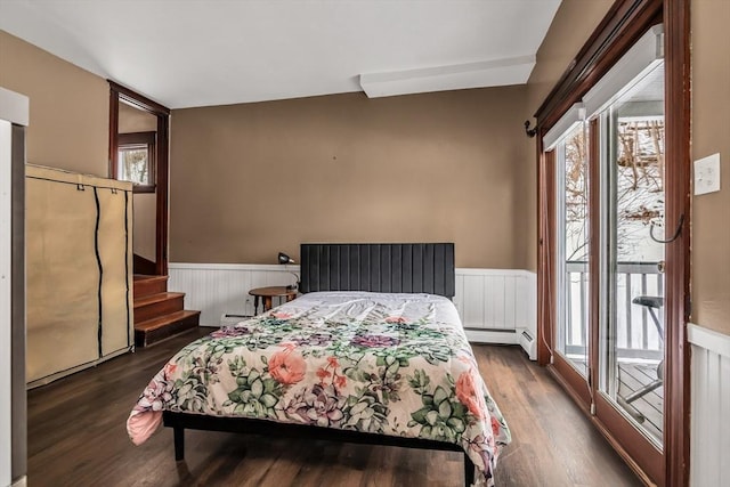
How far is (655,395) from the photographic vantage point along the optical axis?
1.72 metres

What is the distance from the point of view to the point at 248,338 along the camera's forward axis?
198cm

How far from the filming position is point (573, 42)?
235cm

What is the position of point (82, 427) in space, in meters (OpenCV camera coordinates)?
(-1.66, 1.08, 2.16)

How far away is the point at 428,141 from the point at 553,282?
1.87 metres

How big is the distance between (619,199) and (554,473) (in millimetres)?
1436

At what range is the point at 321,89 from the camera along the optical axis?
401 centimetres

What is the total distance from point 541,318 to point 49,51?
481 cm

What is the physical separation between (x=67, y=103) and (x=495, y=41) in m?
3.80

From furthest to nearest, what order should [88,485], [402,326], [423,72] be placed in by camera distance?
[423,72] → [402,326] → [88,485]

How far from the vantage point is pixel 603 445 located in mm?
1942

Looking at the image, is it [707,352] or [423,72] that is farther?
[423,72]

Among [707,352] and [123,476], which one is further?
[123,476]

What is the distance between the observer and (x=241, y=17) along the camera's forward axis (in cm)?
274

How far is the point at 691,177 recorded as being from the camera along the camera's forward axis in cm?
127

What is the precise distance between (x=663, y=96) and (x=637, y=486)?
1.68 meters

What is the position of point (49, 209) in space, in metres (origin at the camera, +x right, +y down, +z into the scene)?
(-2.44, -0.26, 2.85)

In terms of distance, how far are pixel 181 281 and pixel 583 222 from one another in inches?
171

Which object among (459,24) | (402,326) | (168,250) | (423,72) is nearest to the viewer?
(402,326)

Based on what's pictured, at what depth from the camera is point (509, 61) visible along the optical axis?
3.32m

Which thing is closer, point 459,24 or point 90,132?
point 459,24

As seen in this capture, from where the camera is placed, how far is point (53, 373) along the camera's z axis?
9.34 feet

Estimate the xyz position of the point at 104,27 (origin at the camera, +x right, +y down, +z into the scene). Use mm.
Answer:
(-2014, -1666, 2848)
